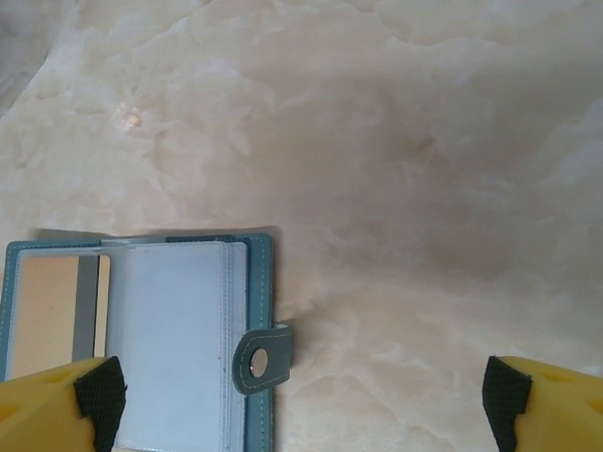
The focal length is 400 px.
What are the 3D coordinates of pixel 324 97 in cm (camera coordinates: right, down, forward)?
(1.1, -6.0, 18.6)

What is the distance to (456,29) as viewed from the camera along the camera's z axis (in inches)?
6.71

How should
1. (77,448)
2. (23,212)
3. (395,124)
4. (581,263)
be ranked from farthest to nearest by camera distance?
1. (23,212)
2. (395,124)
3. (581,263)
4. (77,448)

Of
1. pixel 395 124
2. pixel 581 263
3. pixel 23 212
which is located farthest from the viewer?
pixel 23 212

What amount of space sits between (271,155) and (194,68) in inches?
2.73

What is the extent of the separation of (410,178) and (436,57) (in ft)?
0.179

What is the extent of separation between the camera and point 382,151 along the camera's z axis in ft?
0.572

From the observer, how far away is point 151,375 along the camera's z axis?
0.185m

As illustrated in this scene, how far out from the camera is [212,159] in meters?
0.201

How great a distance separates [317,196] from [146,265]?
0.090 metres

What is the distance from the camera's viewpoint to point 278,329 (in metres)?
0.165

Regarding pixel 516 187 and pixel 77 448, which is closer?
pixel 77 448

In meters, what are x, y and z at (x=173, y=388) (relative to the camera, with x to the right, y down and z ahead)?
(-0.059, 0.075, 0.181)

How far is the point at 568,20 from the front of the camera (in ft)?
0.516

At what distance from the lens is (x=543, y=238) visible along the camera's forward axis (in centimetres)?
15.1

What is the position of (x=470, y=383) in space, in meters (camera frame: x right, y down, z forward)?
(0.065, 0.061, 0.152)

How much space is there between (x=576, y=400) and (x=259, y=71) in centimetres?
18.3

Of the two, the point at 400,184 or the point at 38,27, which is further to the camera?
the point at 38,27

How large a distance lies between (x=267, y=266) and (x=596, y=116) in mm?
144

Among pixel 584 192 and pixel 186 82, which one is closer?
pixel 584 192

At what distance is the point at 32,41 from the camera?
0.834ft

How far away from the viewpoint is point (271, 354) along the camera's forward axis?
0.160m

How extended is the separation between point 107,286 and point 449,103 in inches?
7.23
